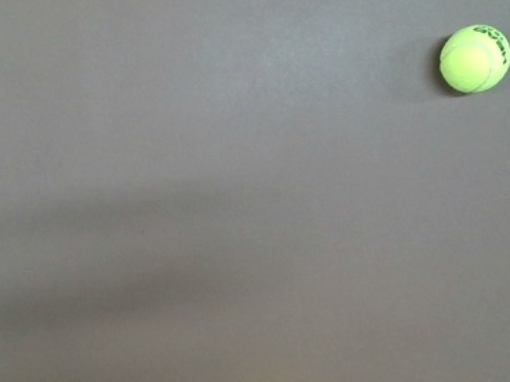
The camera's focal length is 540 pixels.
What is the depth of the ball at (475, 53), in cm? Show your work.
Actual size ≈ 6.5 cm
Endpoints: (475, 25), (475, 91)
Apparent size = 91 − 25 = 66 px
Distance from the camera = focal length × actual size ÷ apparent size = 540 × 6.5 ÷ 66 = 53.2 cm
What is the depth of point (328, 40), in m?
0.577
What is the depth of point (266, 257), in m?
0.627
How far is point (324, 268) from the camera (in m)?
0.630
